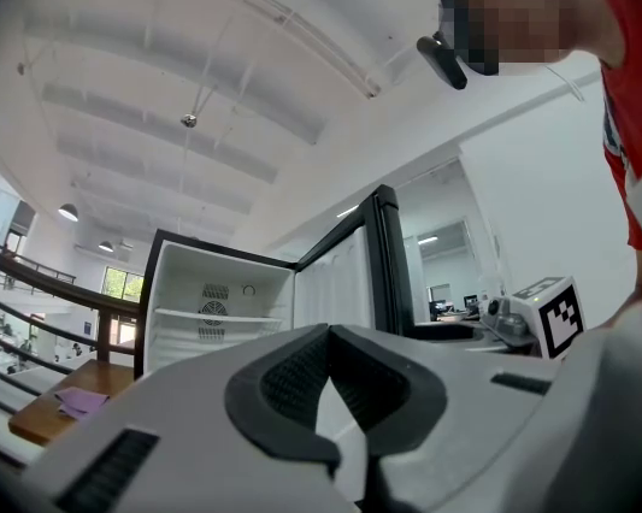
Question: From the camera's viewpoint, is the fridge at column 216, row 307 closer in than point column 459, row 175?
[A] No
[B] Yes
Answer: [B]

